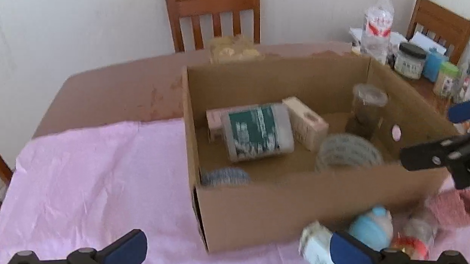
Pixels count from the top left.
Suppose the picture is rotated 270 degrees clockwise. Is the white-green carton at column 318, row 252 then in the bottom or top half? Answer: top
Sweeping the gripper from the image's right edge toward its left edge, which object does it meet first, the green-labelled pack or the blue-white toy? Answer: the blue-white toy
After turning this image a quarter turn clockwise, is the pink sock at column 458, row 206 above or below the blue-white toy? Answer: below
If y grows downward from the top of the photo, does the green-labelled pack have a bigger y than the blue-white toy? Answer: no
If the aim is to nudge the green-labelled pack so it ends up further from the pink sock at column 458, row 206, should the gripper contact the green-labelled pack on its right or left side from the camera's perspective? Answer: right
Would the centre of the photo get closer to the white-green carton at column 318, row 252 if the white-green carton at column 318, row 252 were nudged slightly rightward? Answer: no
